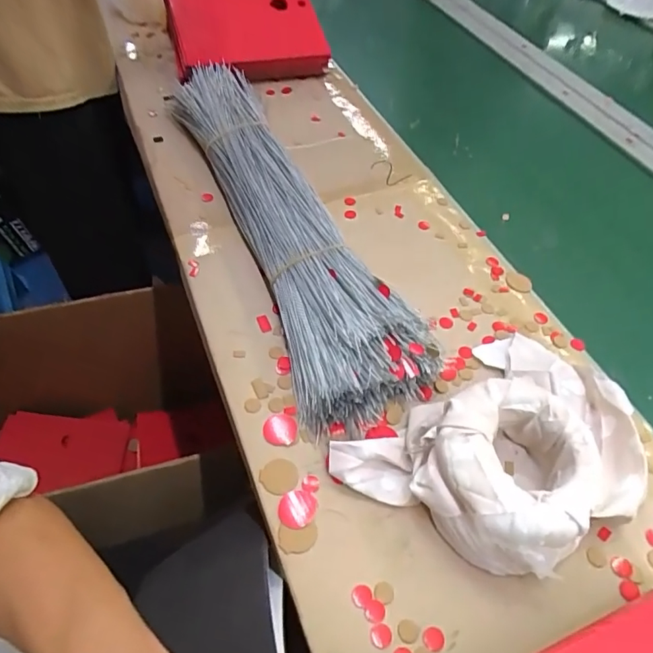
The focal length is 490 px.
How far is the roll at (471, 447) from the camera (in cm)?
38.0
